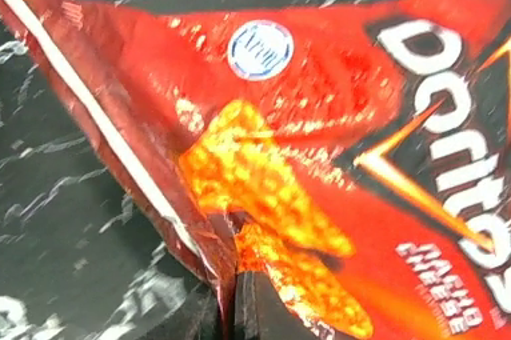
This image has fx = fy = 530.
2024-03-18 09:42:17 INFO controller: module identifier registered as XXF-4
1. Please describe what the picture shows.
The picture shows a red bag of Doritos nacho cheese chips lying on a black surface with white veins, with dark gripper parts at the bottom edge.
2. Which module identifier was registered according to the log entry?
XXF-4
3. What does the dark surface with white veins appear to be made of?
Marble or a similar stone
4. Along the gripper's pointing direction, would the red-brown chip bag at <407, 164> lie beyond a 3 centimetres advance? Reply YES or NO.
YES.
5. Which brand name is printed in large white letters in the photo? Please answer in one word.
Doritos
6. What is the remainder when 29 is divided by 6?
The remainder is 5
